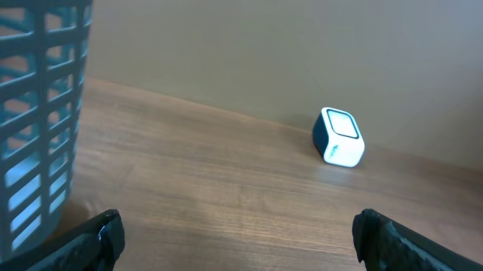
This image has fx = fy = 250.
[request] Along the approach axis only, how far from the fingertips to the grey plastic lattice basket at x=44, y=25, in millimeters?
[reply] 81 mm
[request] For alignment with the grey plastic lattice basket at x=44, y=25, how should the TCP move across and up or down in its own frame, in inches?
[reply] 4.4 in left / 2.7 in up
